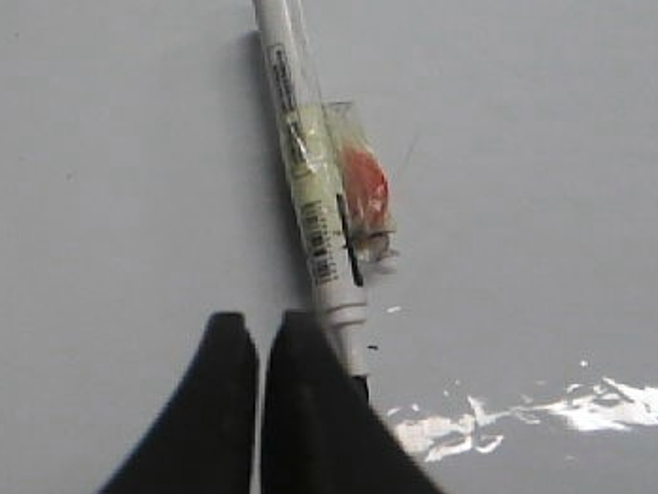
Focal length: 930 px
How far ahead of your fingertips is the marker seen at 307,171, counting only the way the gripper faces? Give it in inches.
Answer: 6.2
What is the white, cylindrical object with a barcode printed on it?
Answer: A marker.
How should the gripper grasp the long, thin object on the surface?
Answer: Close the jaws across its narrow barrel.
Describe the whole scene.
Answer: A white marker with a barcode lies on a plain grey surface, with clear tape and a reddish patch at its side. Two black gripper jaws reach in from the bottom of the view. Bright, glossy reflections show on the surface at the lower right.
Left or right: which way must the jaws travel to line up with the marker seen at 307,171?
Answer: right
